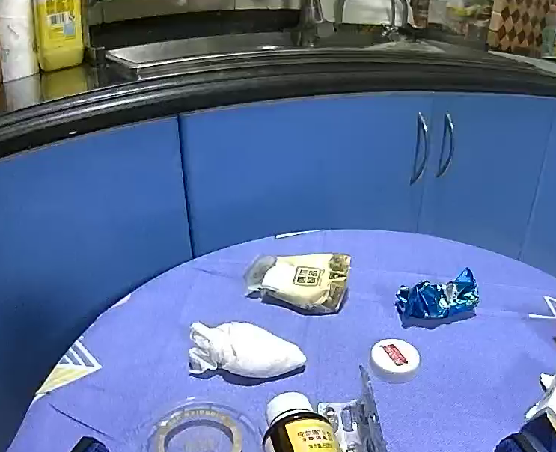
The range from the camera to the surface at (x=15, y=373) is 49 centimetres.
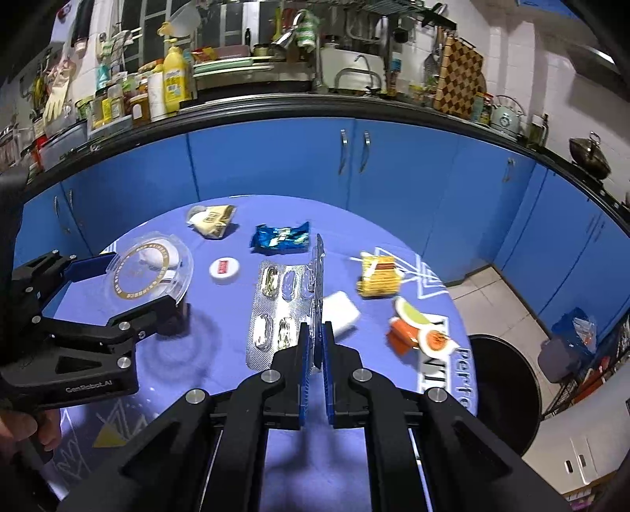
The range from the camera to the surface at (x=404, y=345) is 21 centimetres.
